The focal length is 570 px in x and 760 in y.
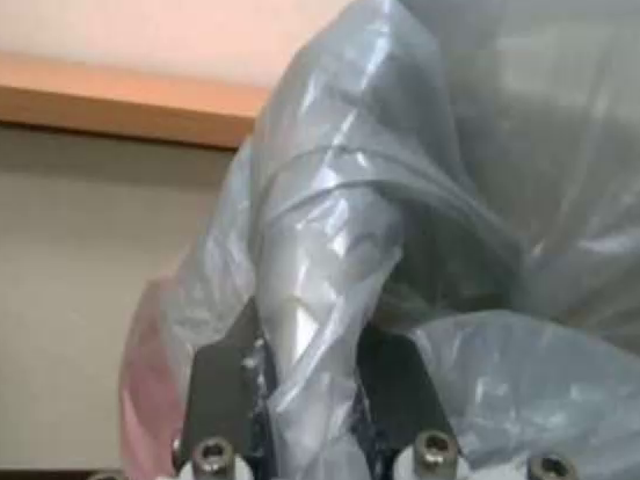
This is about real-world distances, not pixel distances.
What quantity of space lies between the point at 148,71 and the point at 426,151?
489 mm

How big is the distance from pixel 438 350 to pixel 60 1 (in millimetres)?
521

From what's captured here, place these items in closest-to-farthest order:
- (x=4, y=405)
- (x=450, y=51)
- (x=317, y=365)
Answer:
(x=317, y=365) < (x=450, y=51) < (x=4, y=405)

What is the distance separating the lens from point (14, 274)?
0.280 metres

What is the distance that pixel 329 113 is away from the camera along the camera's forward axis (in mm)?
146

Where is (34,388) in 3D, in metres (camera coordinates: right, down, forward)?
(-0.158, 0.062, 0.294)

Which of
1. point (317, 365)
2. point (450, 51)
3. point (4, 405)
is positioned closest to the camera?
point (317, 365)

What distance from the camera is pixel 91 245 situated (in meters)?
0.290

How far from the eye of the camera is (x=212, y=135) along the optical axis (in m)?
0.286

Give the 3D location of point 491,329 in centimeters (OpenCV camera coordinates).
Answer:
(5.1, 2.1, 17.6)

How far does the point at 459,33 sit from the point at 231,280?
8.4 centimetres

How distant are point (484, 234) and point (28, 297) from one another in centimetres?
23.2

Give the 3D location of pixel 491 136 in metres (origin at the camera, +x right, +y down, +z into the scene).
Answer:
(0.050, -0.023, 0.177)

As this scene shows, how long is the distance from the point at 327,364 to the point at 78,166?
0.690 feet

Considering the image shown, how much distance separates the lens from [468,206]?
170 millimetres

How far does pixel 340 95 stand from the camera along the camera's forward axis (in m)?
0.147

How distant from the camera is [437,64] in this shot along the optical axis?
160 millimetres

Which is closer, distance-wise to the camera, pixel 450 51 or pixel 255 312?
pixel 255 312

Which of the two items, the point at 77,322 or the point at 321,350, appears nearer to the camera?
the point at 321,350

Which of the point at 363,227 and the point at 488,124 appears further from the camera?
the point at 488,124

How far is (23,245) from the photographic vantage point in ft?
0.916

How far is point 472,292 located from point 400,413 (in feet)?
0.251

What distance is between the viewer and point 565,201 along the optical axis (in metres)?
0.186
